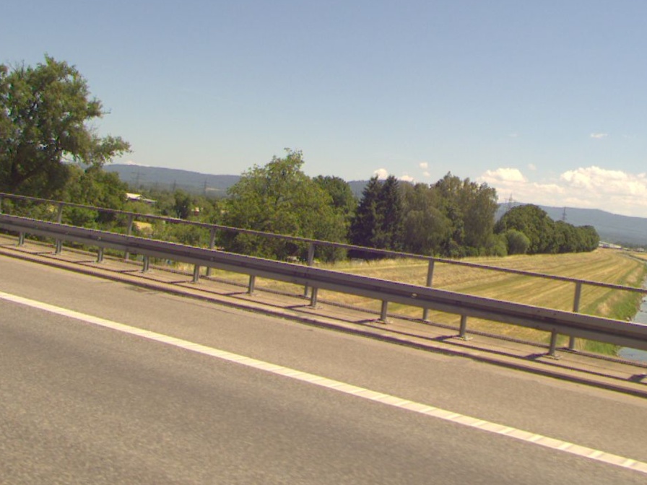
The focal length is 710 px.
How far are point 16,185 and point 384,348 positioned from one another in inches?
2395

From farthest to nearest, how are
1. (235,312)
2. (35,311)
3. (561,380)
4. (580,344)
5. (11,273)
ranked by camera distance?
(11,273) > (235,312) > (580,344) > (35,311) > (561,380)

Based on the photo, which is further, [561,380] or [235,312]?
[235,312]

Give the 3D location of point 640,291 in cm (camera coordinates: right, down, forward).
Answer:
(442, 66, 963)

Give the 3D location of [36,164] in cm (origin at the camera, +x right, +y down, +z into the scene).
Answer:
(-2378, -627, 6126)

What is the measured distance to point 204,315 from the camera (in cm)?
1033

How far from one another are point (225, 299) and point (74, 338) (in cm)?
420

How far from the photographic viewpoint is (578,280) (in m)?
10.1

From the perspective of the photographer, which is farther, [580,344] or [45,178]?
[45,178]

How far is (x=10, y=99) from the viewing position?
193ft

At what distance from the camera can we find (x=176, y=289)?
1237cm

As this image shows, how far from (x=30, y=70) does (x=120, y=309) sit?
2213 inches

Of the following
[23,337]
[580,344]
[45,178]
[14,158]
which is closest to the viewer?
[23,337]

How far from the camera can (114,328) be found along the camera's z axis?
8584mm

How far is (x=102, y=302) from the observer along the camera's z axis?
34.6 feet

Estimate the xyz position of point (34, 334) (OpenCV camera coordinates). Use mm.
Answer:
(-2965, 915, 7625)

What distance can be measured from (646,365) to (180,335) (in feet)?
20.4

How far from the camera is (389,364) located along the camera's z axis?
8.34 metres

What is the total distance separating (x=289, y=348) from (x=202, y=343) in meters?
1.04

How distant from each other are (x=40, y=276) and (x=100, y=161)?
54.1 metres

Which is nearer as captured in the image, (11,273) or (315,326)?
(315,326)

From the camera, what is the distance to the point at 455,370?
8.39 meters

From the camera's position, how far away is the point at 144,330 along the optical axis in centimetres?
877
